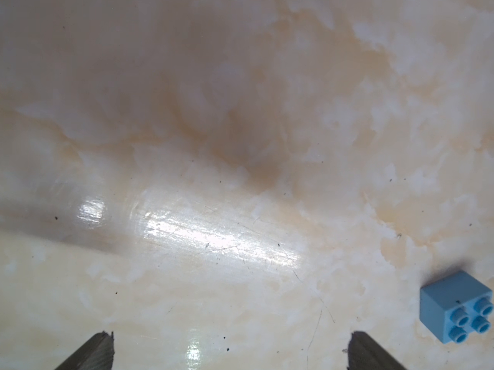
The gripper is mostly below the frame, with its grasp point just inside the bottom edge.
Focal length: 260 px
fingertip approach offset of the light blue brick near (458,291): 5.9 centimetres
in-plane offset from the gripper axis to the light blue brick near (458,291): right by 14.6 centimetres and down by 3.1 centimetres
